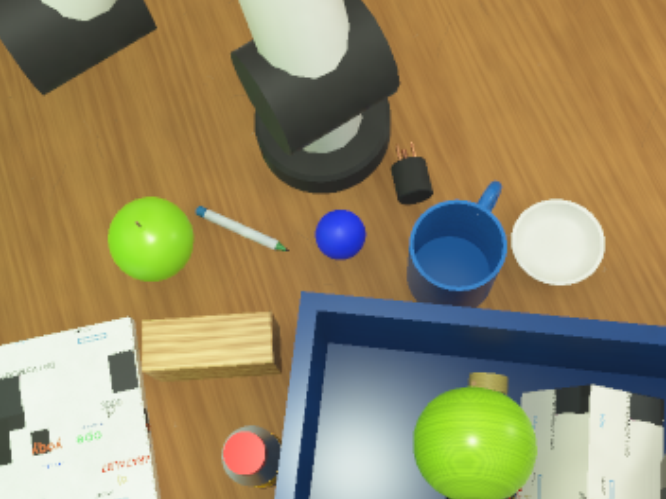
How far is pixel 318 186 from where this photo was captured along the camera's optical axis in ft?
2.304

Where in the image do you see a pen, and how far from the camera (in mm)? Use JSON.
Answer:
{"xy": [239, 229], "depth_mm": 708}

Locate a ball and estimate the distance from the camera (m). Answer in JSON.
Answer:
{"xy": [341, 235], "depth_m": 0.666}

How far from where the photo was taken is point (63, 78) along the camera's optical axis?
0.587 meters

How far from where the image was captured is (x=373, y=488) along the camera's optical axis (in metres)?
0.640

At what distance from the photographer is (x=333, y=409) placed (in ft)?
2.168

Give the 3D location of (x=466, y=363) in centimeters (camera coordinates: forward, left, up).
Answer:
(66.6, -10.9, -9.4)

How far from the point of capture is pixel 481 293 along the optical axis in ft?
2.086

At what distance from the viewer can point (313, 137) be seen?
0.623 metres

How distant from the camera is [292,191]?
0.725m

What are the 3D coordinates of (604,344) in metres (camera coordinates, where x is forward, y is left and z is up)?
(0.566, -0.186, -0.066)

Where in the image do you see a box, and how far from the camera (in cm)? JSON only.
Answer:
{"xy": [593, 484], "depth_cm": 54.1}

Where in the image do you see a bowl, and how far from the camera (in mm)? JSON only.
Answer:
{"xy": [559, 242], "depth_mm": 692}

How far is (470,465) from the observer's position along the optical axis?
518 mm
